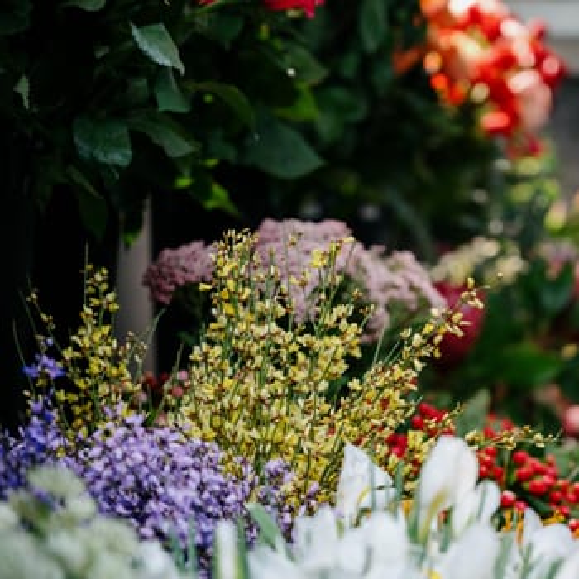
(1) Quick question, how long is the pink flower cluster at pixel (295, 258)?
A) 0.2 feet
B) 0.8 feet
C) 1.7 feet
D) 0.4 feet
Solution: B)
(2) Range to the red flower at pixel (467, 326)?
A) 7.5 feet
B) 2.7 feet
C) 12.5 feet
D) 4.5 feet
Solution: A)
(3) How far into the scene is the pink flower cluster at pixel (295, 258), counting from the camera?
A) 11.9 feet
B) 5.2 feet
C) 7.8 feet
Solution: B)
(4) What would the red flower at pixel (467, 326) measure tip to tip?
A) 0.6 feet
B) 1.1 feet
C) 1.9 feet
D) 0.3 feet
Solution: D)
